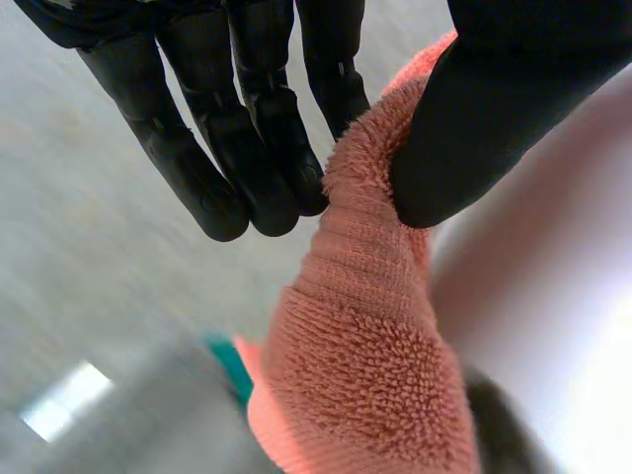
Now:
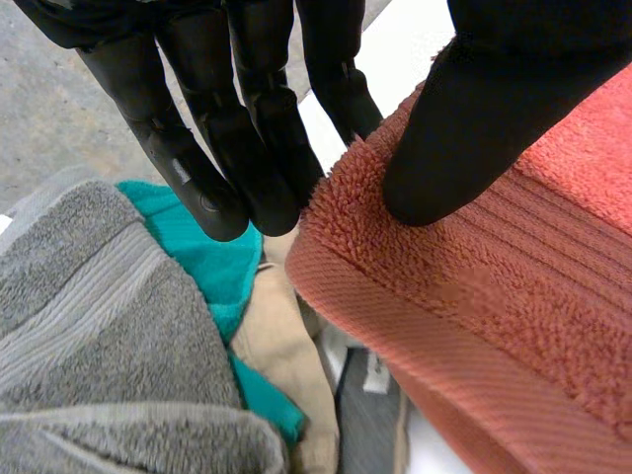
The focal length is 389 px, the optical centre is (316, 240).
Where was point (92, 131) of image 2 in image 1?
[177, 278]
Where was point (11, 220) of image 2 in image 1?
[107, 379]
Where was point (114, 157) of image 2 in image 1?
[191, 303]
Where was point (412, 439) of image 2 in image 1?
out of view
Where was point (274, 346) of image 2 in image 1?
out of view
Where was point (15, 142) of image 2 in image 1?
[108, 284]
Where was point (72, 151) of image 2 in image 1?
[155, 295]
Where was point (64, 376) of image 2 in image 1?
out of view
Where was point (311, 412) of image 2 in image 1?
out of view
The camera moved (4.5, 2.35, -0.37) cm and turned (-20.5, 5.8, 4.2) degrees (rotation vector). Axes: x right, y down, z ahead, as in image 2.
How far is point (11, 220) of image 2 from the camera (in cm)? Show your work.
In image 1: (107, 379)
Lens distortion: small
Corrected for the turn = (107, 379) rotated by (20.5, -5.8, -4.2) degrees = (75, 254)
Disparity in x = 75 − 11 = 64 px
Pixels from centre = 75 − 316 = -241 px
Depth = (focal length × move right − pixels from centre × move ahead) / disparity = (389 × 4.5 − (-241) × (-0.37)) / 64 = (1750.5 − 89.17) / 64 = 1661.33 / 64 = 26.0 cm
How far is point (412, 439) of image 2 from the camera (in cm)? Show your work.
In image 1: out of view, so can't triangulate
Depth by eye ≈ 17.1 cm
